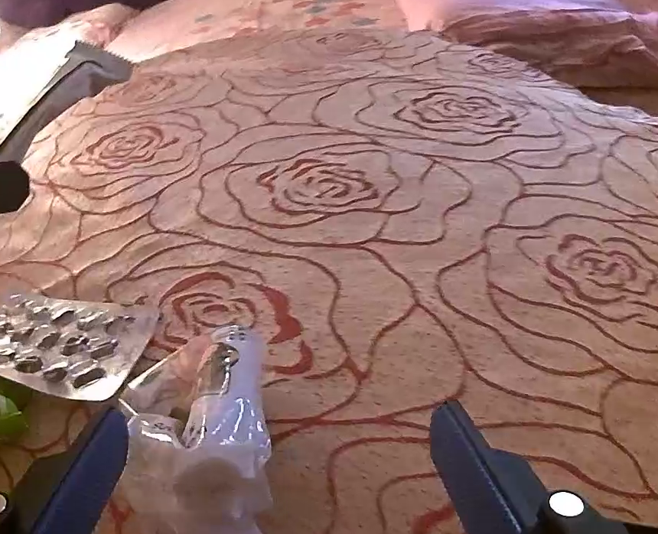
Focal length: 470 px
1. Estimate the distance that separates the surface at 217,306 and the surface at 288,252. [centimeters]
4.2 cm
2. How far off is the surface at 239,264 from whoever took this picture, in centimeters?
21.3 cm
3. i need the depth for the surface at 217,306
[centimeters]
19.7 cm
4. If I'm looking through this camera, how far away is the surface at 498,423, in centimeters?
15.2 cm
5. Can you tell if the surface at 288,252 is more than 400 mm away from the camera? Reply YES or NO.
NO
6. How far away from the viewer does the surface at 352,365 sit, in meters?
0.174 m
